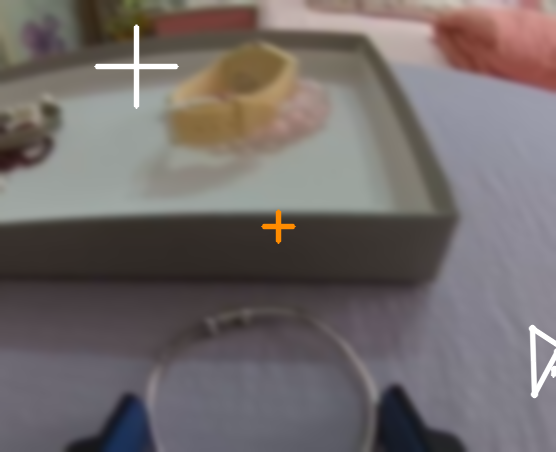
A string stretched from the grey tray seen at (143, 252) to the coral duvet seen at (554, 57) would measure 114 centimeters.
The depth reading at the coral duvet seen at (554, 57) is 85 centimeters.
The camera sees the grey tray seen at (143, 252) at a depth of 14 centimeters.
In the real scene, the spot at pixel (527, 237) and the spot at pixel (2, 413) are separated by 23 centimeters, point to point.
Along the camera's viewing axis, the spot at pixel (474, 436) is 11 centimeters out.
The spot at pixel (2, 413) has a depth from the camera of 11 centimeters.
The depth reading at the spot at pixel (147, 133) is 24 centimeters.
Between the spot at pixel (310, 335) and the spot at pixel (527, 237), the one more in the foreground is the spot at pixel (310, 335).
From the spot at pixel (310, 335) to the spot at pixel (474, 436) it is 7 centimeters.
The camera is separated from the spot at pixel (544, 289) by 15 centimeters.
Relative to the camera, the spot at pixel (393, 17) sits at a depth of 149 centimeters.
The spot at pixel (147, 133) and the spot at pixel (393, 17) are 158 centimeters apart.
